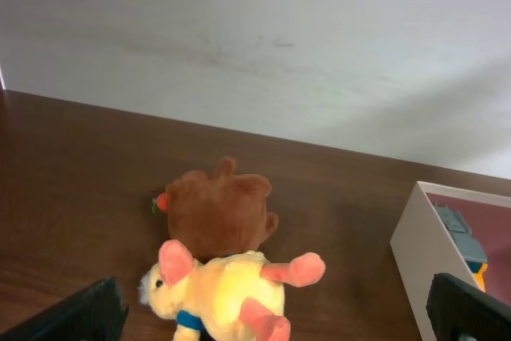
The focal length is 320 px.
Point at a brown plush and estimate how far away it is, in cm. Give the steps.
Pixel: (220, 220)
Edges: (169, 231), (269, 192)
Apparent span = √((269 - 169)² + (231 - 192)²) = 107 px
Real span ≈ 10.1 cm
Distance from the camera = focal length × real span / apparent span = 320 × 10.1 / 107 = 30.2 cm
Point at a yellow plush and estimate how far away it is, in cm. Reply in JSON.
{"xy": [220, 296], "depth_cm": 22.0}
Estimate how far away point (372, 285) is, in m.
0.336
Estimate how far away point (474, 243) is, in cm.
31.2
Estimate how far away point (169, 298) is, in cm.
24.2
